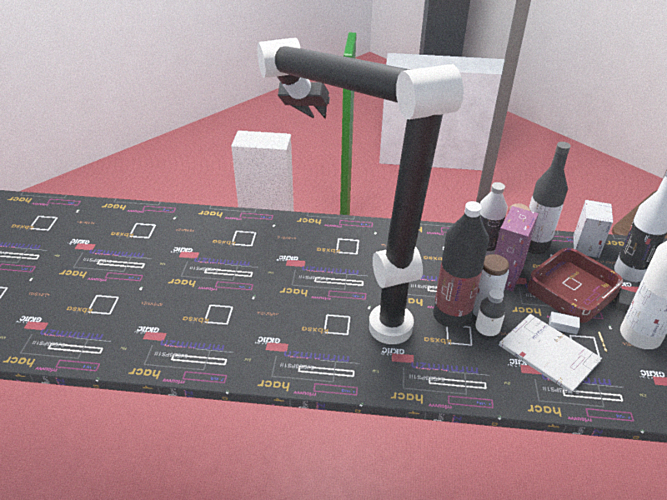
(1) Please determine whether pixel (639,269) is closer to the camera than the bottle at (461,268).
Solution: No
(2) Please determine whether pixel (210,188) is closer to the camera than pixel (483,299).
Solution: No
(3) Please determine whether pixel (456,180) is closer to the camera than pixel (226,312).
Solution: No
